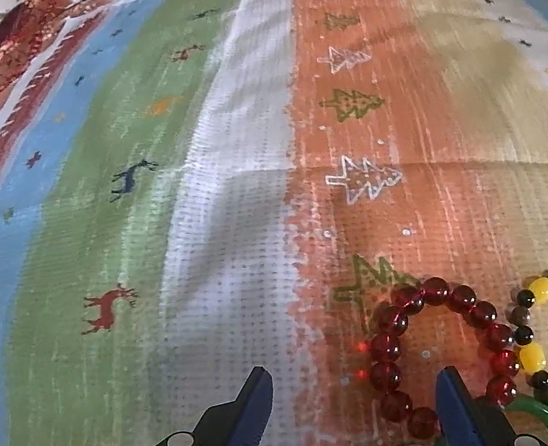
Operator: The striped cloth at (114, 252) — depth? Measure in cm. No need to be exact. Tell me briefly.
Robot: Looks like 19 cm.
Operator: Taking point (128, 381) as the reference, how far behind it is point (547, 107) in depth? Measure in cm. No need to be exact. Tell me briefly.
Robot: Approximately 6 cm.
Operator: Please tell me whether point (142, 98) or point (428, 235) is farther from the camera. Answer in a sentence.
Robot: The farther one is point (142, 98).
